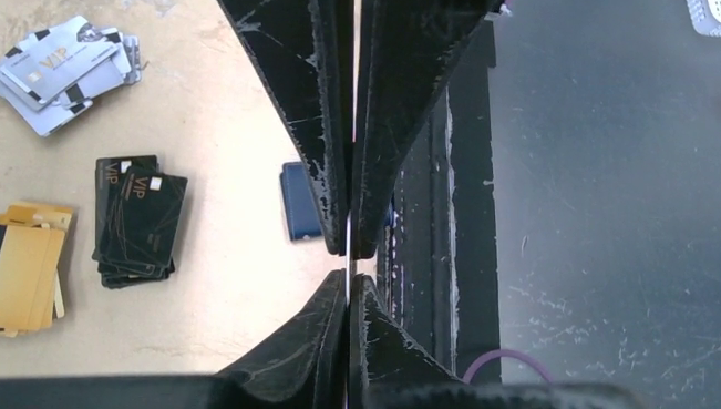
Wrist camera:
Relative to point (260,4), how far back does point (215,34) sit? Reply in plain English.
Point (215,34) is 45.5 cm farther back.
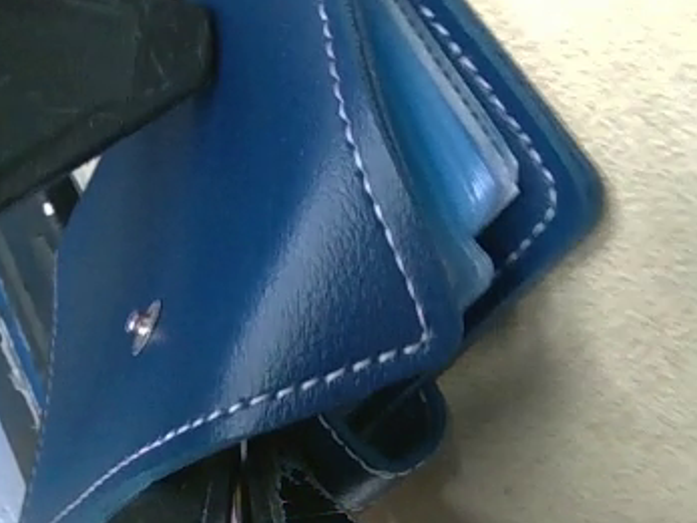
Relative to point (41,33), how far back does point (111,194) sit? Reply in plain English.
Point (111,194) is 3.8 cm farther back.
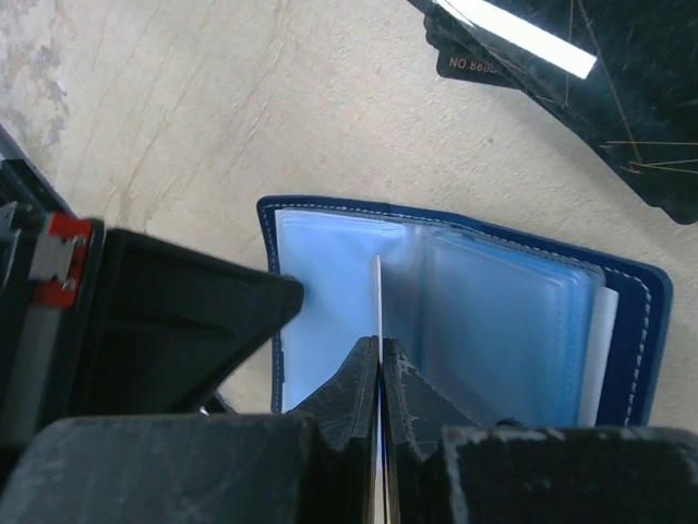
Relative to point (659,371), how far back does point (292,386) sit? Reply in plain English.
Point (292,386) is 8.4 cm farther back.
